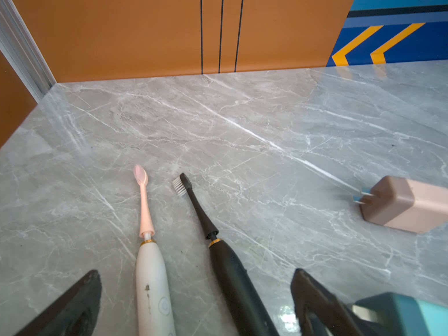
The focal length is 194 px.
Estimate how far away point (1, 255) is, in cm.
17.9
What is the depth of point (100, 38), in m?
0.369
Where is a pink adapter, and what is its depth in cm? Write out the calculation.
Pixel: (412, 206)
Endpoints: (404, 230), (415, 181)
Span in the image = √((415 − 404)² + (230 − 181)²) = 50 px
Actual span ≈ 4.4 cm
Distance = focal length × actual span ÷ span in the image = 194 × 4.4 ÷ 50 = 17.1 cm
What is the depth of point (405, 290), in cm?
15.3
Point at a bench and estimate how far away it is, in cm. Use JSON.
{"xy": [256, 120], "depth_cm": 29.0}
